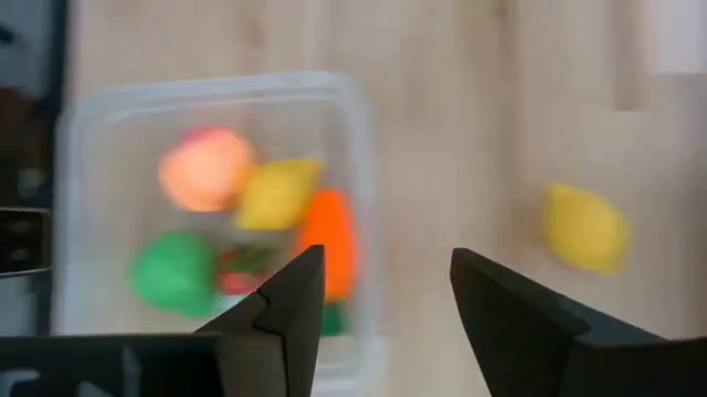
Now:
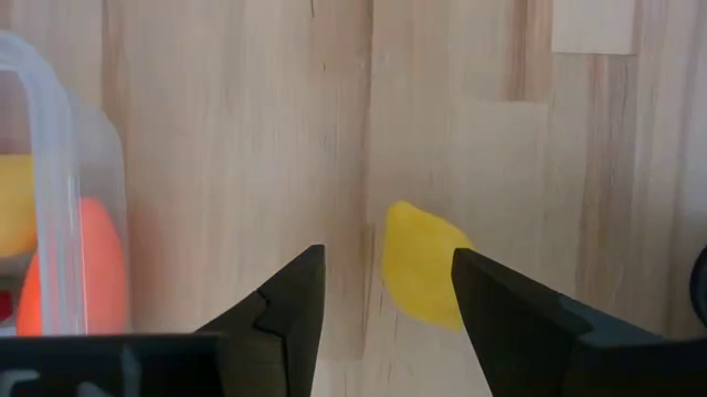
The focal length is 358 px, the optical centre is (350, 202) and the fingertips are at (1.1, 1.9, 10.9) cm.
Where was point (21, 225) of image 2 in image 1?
[295, 208]
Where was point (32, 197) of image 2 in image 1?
[309, 189]
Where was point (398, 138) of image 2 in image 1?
[544, 140]
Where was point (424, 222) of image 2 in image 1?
[581, 194]
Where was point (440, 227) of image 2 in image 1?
[594, 198]
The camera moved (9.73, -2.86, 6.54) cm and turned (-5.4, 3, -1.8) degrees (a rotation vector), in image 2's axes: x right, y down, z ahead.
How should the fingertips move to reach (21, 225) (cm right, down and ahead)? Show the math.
Match in image 1: (295, 208)
Lens distortion: small
Corrected for the turn = (295, 208) rotated by (5.4, -3, 1.8) degrees = (276, 172)
Shift in x = 276 - 21 = 255 px
Pixels from centre = 276 - 350 = -74 px
Depth = (focal length × move right - pixels from centre × move ahead) / shift = (358 × 9.73 - (-74) × 6.54) / 255 = (3483.34 - (-483.96)) / 255 = 3967.3 / 255 = 15.6 cm
Right of the camera ≈ -14.5 cm
Down from the camera ≈ 1.0 cm
From the fingertips = (right, down, depth) - fingertips = (-14.5, 1.0, 15.6) - (1.1, 1.9, 10.9) = (-15.6, -0.9, 4.7) cm
Would closing now pinch that exact spot? no
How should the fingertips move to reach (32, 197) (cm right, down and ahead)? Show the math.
Match in image 1: (309, 189)
Lens distortion: small
Corrected for the turn = (309, 189) rotated by (5.4, -3, 1.8) degrees = (290, 153)
Shift in x = 290 - 32 = 258 px
Pixels from centre = 290 - 350 = -60 px
Depth = (focal length × move right - pixels from centre × move ahead) / shift = (358 × 9.73 - (-60) × 6.54) / 258 = (3483.34 - (-392.4)) / 258 = 3875.74 / 258 = 15.0 cm
Right of the camera ≈ -13.5 cm
Down from the camera ≈ -0.2 cm
From the fingertips = (right, down, depth) - fingertips = (-13.5, -0.2, 15.0) - (1.1, 1.9, 10.9) = (-14.6, -2.1, 4.1) cm
Would closing now pinch that exact spot? no
